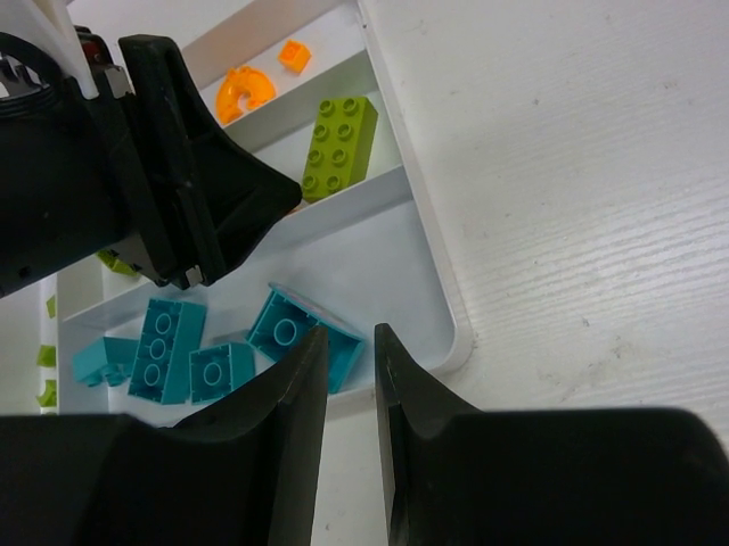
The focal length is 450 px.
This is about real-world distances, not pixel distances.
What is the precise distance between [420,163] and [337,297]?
0.300ft

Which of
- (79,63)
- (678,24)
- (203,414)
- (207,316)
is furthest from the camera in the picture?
(207,316)

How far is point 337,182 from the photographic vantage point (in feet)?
0.823

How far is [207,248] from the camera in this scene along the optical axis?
0.192 m

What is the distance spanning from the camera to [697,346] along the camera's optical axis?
18.8cm

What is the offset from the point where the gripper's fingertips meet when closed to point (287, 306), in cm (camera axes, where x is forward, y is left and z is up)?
(8.3, 3.6, 0.4)

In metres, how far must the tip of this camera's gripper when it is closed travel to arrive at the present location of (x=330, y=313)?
0.107

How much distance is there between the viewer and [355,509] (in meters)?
0.234

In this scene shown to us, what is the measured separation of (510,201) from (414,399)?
0.175 meters

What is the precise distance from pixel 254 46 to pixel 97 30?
0.231 meters

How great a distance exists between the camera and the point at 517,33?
0.252 m

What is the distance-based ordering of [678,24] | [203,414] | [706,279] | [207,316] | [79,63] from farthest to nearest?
1. [207,316]
2. [678,24]
3. [706,279]
4. [79,63]
5. [203,414]

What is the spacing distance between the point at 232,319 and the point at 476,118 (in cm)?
19.1

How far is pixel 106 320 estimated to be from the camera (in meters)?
0.320

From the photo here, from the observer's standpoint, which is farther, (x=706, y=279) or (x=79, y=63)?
(x=706, y=279)

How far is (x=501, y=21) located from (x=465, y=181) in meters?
0.100

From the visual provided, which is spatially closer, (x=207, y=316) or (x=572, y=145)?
(x=572, y=145)

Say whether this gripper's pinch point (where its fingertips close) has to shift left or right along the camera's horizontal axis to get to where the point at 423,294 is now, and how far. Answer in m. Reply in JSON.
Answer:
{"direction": "right", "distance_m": 0.035}

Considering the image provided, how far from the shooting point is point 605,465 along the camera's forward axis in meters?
0.031

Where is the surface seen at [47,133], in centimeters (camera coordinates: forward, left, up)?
(15.2, 10.9, 4.9)

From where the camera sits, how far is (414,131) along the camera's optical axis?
26.6cm

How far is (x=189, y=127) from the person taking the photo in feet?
0.584

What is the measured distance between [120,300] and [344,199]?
0.563ft

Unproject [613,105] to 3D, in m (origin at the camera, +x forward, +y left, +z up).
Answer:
(0.223, -0.123, 0.086)

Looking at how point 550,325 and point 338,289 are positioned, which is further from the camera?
point 338,289

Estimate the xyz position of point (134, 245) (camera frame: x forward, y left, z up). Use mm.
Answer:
(182, 94, 13)

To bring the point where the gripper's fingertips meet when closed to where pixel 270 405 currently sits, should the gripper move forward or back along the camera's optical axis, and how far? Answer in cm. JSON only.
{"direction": "back", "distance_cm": 6.6}
